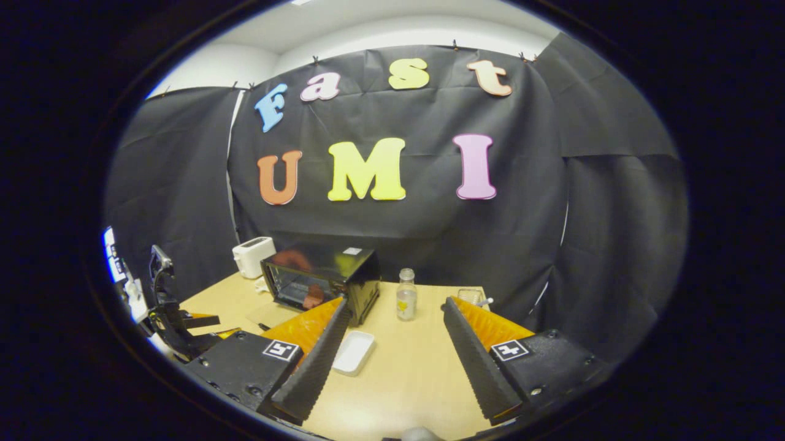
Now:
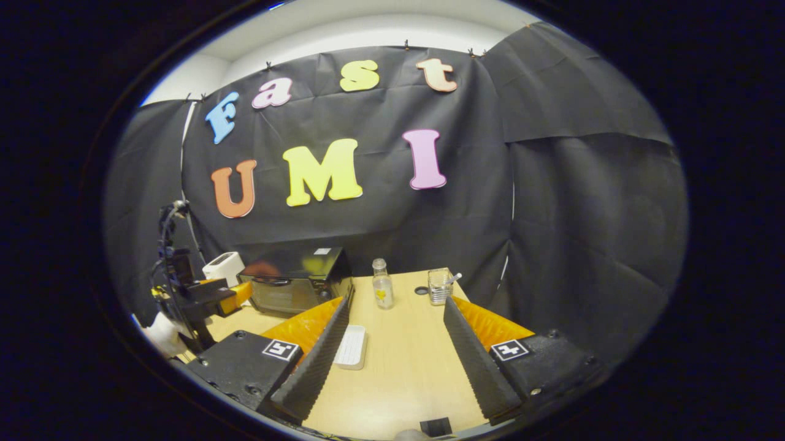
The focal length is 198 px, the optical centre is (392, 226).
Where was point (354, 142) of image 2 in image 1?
[402, 142]
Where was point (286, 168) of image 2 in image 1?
[331, 162]
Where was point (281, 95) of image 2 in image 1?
[330, 90]
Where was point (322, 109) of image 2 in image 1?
[371, 106]
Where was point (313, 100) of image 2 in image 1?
[362, 96]
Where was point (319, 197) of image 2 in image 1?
[360, 195]
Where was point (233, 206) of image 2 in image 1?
[275, 193]
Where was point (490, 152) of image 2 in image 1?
[545, 165]
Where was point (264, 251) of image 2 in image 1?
[295, 241]
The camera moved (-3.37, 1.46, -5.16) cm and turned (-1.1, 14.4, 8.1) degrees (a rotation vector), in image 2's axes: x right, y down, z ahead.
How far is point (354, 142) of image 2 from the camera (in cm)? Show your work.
In image 1: (402, 142)
Lens distortion: too large to triangulate
Depth by eye ≈ 78.8 cm
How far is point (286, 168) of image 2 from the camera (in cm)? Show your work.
In image 1: (331, 162)
Lens distortion: too large to triangulate
Depth by eye ≈ 78.2 cm
